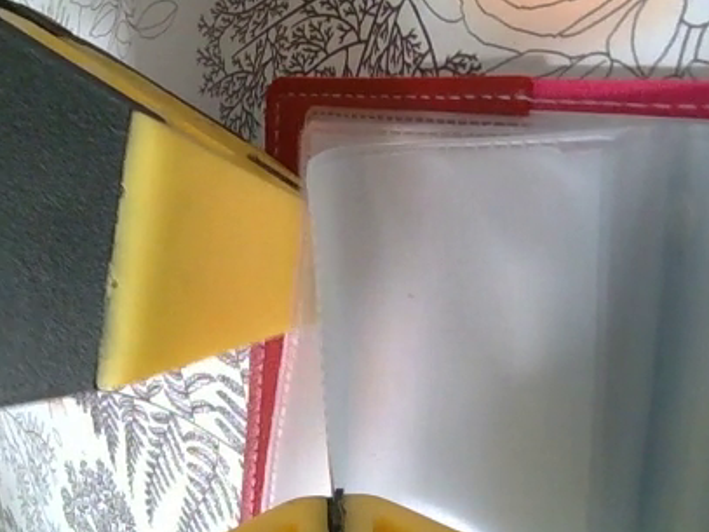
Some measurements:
point <11, 300> depth (from camera) (mm) = 85
point <424, 288> range from camera (mm) = 113
measured depth of point <551, 381> (mm) = 100
range to point <25, 316> (mm) = 85
